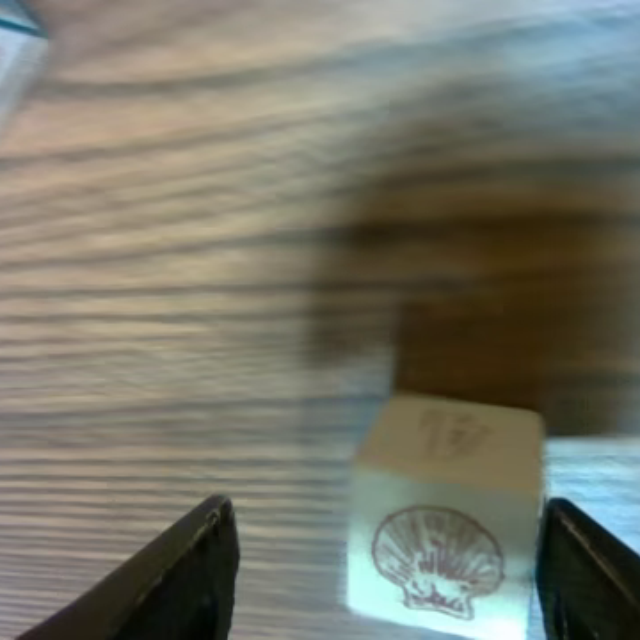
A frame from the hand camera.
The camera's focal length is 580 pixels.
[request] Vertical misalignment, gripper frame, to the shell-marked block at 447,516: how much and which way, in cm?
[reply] Up by 0.6 cm
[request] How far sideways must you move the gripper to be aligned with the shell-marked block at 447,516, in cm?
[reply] Right by 1.0 cm
